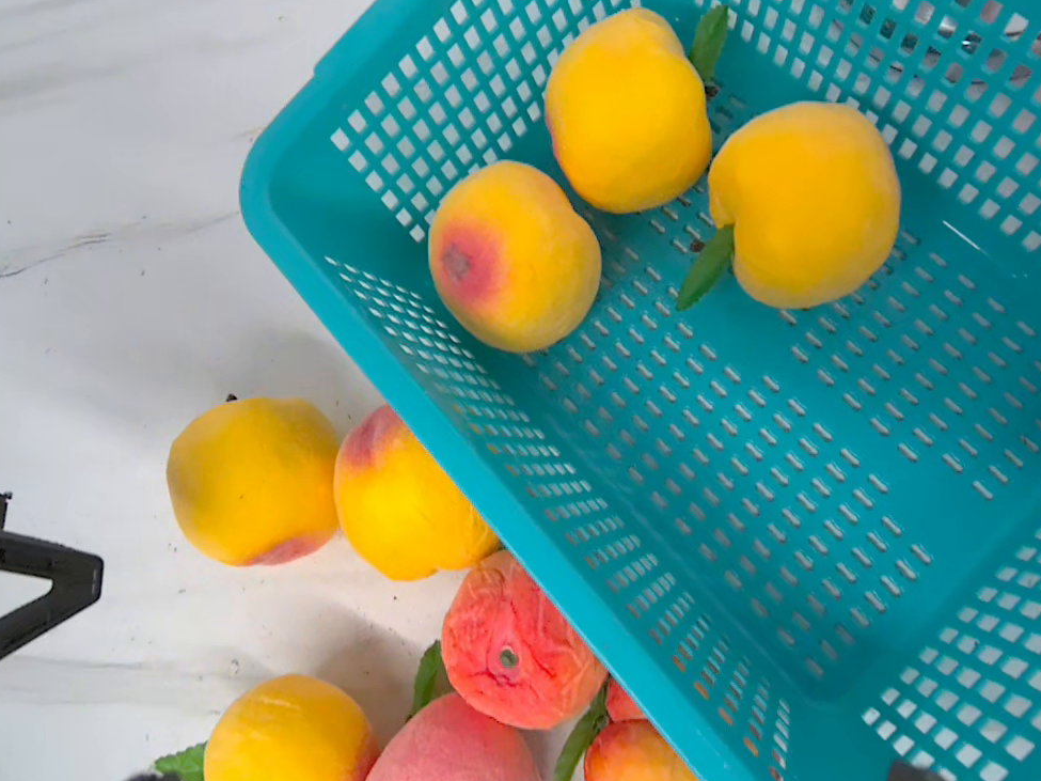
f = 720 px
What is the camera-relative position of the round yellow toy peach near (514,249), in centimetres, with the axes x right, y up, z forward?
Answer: [-0.7, 6.2, 30.4]
